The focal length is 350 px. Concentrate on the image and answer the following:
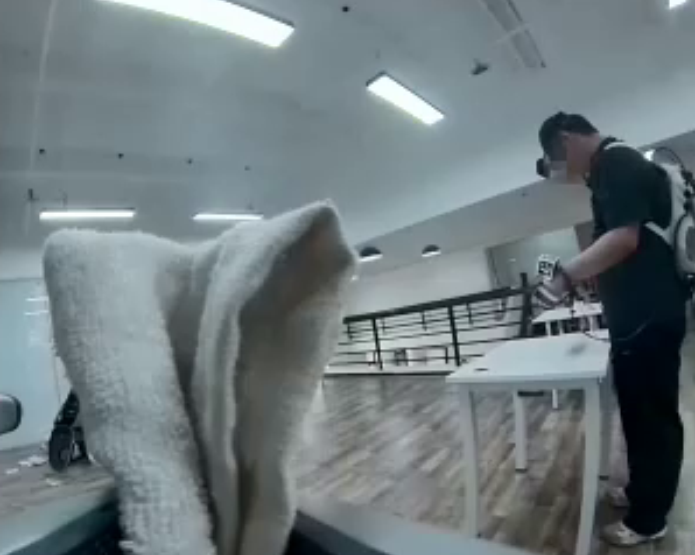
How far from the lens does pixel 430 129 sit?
5.114m

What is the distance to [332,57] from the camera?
3.591 meters

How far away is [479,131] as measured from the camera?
478.1 centimetres

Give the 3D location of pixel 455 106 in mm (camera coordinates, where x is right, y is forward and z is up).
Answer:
(1560, 4881, 2260)

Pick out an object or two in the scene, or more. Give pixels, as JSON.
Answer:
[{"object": "white towelling cloth", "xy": [192, 413]}]

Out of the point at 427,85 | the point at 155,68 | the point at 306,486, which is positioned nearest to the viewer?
the point at 306,486

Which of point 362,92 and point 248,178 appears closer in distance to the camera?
point 362,92

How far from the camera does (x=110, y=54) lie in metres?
2.387

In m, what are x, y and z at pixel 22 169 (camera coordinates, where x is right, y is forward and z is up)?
(-3.721, 2.953, 1.489)

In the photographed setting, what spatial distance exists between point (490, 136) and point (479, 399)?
3171 millimetres

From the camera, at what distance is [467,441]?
4.930ft

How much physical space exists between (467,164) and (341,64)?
82.89 inches

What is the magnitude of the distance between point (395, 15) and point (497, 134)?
2094 mm

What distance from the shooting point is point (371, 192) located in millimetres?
5734

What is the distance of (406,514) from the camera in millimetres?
1730

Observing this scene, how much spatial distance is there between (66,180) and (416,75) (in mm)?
4661

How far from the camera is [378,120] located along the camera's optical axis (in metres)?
5.051
